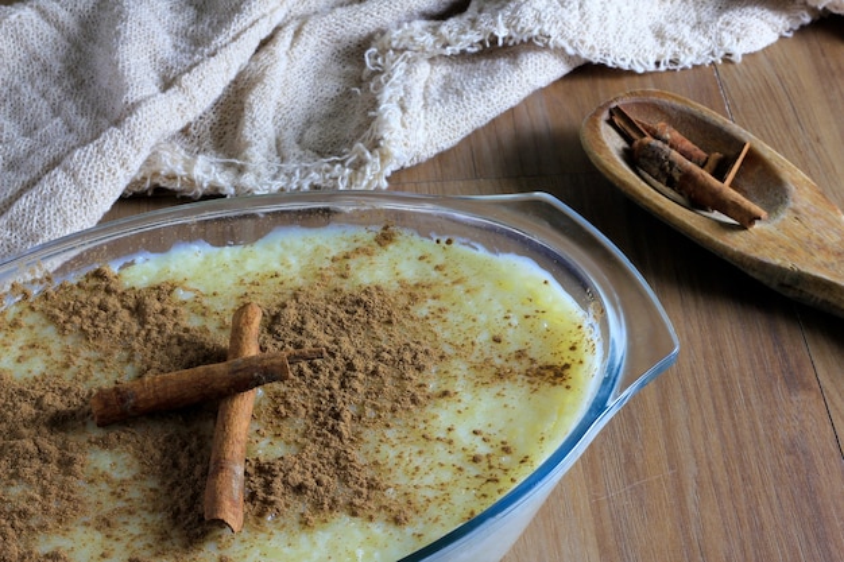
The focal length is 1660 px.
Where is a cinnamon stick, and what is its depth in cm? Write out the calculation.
Location: (193, 386)
Edge pixels: (91, 407), (322, 353)
Apparent size = √((322 − 91)² + (407 − 353)²) = 237 px
Actual size ≈ 7.8 cm
Distance = focal length × actual size ÷ apparent size = 1660 × 7.8 ÷ 237 = 54.6 cm
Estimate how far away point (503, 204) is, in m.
0.60
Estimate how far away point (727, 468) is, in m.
0.62
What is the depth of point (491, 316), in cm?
59.3
